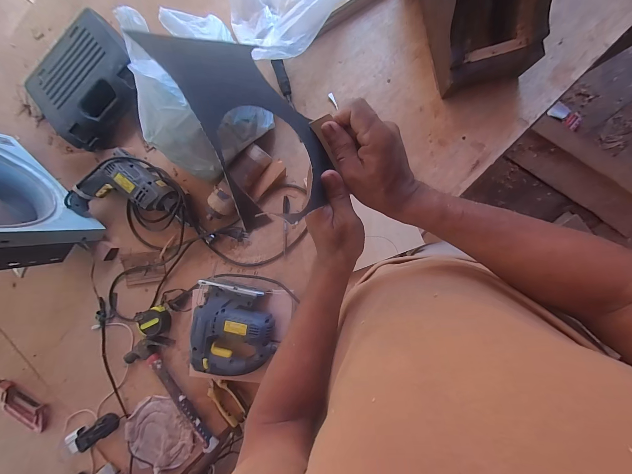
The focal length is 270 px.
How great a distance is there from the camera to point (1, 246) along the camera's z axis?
20.02 inches

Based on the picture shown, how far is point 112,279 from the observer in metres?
0.71

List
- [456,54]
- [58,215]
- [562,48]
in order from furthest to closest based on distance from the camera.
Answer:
[58,215], [562,48], [456,54]

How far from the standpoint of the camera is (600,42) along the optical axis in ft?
1.75

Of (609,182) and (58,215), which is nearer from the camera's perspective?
(58,215)

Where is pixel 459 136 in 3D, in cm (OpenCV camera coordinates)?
(31.6, -22.1, 58.2)

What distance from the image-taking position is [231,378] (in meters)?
0.66

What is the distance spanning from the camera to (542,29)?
46.5 cm

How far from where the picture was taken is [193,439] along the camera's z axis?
68.0 centimetres

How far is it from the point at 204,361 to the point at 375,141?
1.801 feet

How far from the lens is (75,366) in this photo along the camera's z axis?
0.74m

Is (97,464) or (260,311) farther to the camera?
(97,464)

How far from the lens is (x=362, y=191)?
0.29m

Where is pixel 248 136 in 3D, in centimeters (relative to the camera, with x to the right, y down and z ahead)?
(-14.6, -21.7, 57.1)

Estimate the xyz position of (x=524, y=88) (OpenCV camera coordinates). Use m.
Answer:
(0.439, -0.313, 0.560)

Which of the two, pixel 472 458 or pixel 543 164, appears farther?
pixel 543 164

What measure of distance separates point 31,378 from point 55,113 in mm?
733

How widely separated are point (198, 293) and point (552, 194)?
1.47 m

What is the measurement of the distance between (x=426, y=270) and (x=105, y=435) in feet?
2.94

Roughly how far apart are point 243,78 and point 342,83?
45.9 centimetres

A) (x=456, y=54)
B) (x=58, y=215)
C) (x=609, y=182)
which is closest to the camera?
(x=456, y=54)

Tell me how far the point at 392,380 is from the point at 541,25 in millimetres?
638

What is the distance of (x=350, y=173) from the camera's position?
28.0cm
